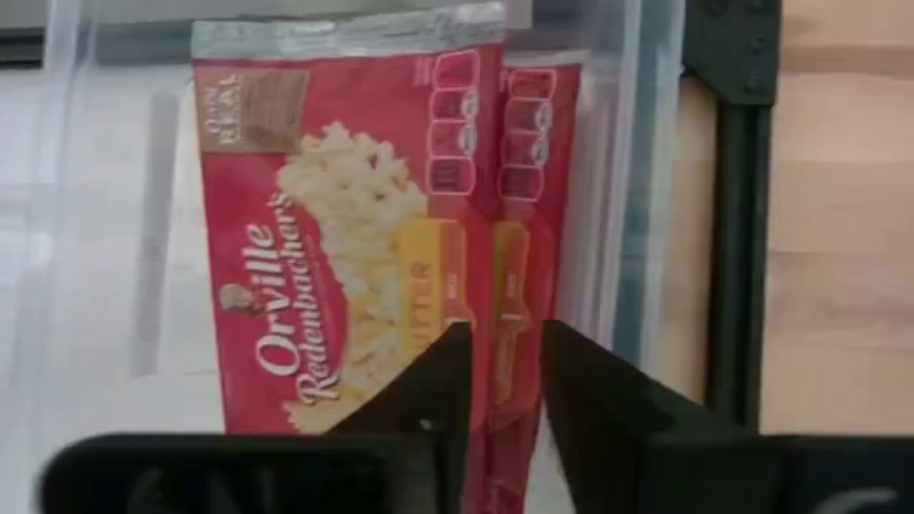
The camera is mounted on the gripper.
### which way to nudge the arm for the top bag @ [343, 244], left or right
Left.

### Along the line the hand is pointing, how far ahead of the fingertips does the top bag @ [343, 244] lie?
About 44 millimetres.

